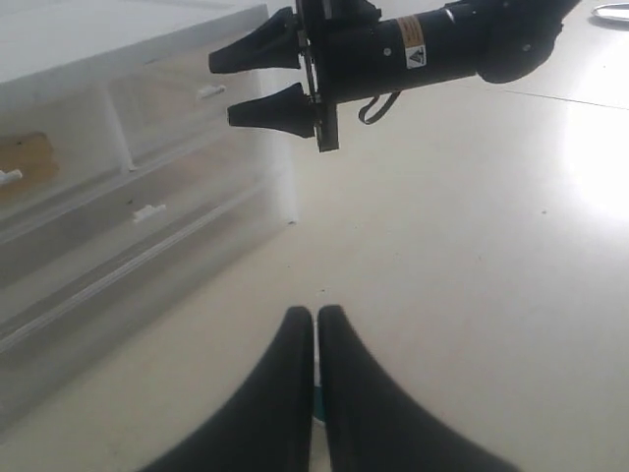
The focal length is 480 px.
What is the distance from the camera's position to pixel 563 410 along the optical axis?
33.4cm

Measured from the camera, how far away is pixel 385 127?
75.3 centimetres

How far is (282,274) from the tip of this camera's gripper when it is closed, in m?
0.361

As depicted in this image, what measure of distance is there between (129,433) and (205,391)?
58 mm

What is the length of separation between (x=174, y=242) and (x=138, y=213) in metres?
0.049

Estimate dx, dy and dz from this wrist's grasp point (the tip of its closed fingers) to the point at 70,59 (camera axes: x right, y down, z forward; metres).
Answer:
(-0.158, -0.132, 0.196)

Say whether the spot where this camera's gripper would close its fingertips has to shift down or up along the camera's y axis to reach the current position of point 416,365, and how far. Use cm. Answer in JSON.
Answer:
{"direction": "down", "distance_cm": 8.5}

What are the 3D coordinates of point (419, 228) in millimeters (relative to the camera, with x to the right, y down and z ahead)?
(115, 16, 524)

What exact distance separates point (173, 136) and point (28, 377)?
21.6 cm

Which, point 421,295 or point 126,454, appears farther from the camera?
point 421,295

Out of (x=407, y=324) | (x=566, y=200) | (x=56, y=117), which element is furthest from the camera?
(x=566, y=200)

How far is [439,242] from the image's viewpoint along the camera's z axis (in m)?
0.499

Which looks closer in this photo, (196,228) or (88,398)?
(88,398)

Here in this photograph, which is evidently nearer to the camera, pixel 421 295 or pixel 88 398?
pixel 88 398

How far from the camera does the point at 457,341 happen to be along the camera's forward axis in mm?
391

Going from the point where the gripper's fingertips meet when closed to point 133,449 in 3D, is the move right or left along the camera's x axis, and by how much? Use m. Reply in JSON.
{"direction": "left", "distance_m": 0.126}

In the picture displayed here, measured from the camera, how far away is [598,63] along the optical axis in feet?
2.957

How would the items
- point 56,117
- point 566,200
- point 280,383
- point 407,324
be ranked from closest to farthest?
1. point 280,383
2. point 56,117
3. point 407,324
4. point 566,200

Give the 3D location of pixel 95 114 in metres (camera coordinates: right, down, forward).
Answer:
(-0.154, -0.071, 0.347)

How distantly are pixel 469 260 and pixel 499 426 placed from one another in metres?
0.177

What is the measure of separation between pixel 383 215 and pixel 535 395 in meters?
0.252

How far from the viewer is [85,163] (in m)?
0.354

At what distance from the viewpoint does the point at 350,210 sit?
22.19 inches

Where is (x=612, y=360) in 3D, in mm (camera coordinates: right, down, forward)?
(223, 109, 363)

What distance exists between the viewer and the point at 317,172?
651 millimetres

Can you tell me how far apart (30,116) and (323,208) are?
0.325 meters

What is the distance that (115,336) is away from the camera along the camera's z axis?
0.424 meters
